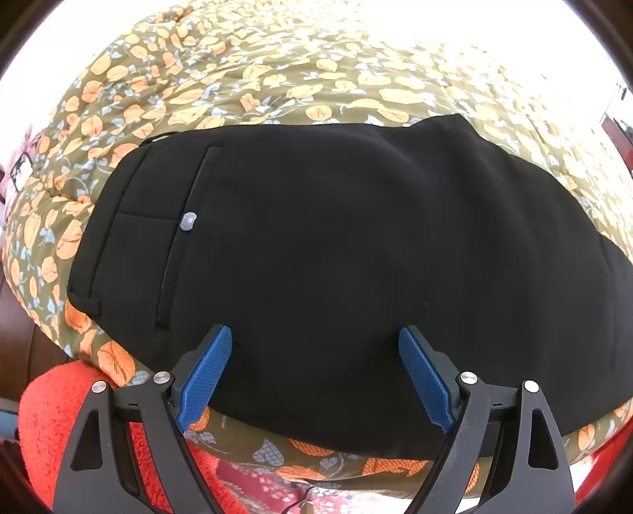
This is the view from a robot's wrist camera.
The picture puts the surface at (163, 363) at a depth of 11 cm.
The surface at (375, 267) appears at a camera distance of 12 cm.
Out of the surface at (280, 147) and the flowery bed at pixel (277, 79), the one further from the camera is the flowery bed at pixel (277, 79).
Measured point to point, the surface at (163, 363) and the flowery bed at pixel (277, 79) are 35 cm apart.
As far as I can tell, the surface at (436, 408) is 6 cm from the camera.
